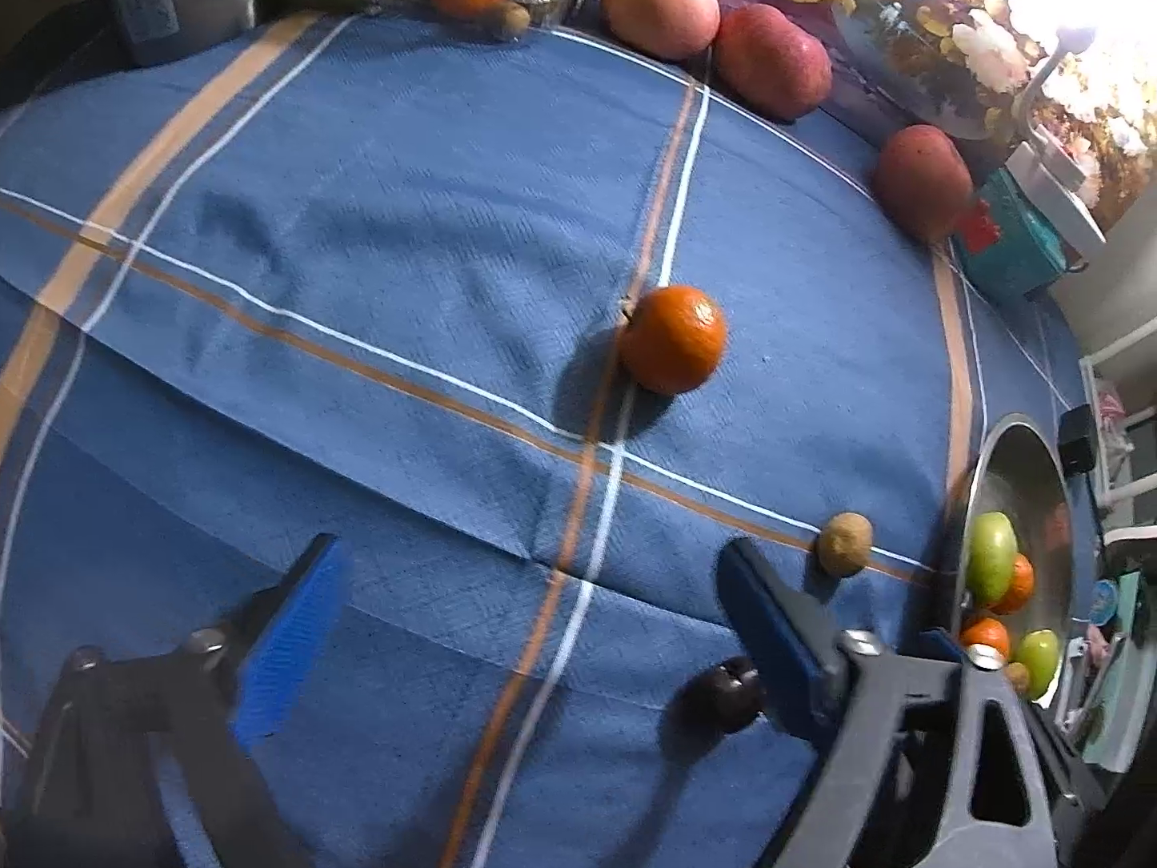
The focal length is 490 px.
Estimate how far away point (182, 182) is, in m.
0.15
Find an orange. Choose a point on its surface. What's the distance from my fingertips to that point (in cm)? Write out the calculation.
Where the fingertips would meet: pixel (527, 527), depth ≈ 13.1 cm
Orange: pixel (674, 336), depth ≈ 14.3 cm
Ahead = object depth - fingertip depth = 14.3 - 13.1 = 1.2 cm
Right of the fingertips ≈ 4.4 cm
Down from the fingertips ≈ -5.4 cm
Total distance = sqrt(ahead^2 + right^2 + down^2) = sqrt(1.2^2 + 4.4^2 + (-5.4)^2) = 7.1 cm
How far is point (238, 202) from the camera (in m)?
0.16
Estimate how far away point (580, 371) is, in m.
0.17
